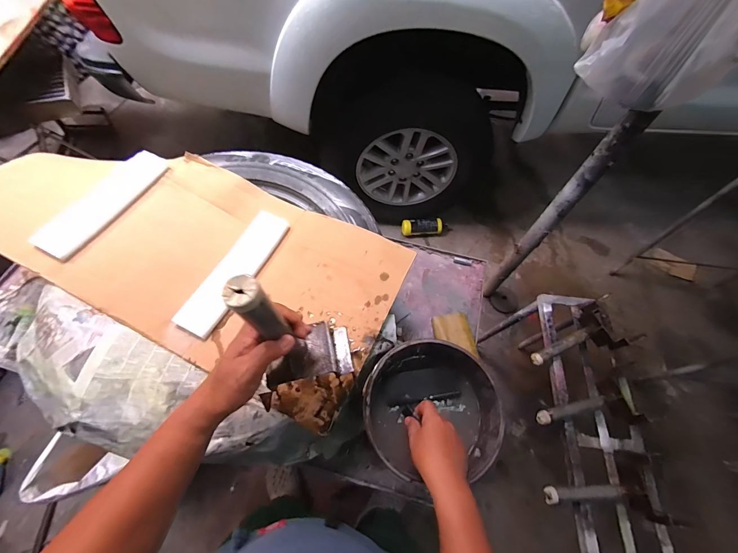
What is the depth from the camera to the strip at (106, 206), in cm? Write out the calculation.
Edges: (43, 252), (157, 155)
Real span across the view ~ 30.7 cm
Apparent span = sqrt((157 - 43)**2 + (252 - 155)**2) = 150 px
Focal length ~ 330 px
Distance = focal length * real span / apparent span = 330 * 30.7 / 150 = 67.5 cm
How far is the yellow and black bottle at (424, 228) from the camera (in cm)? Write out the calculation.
Edges: (401, 228), (443, 226)
Real span across the view ~ 23.5 cm
Apparent span = sqrt((443 - 401)**2 + (228 - 226)**2) = 42 px
Distance = focal length * real span / apparent span = 330 * 23.5 / 42 = 184.6 cm
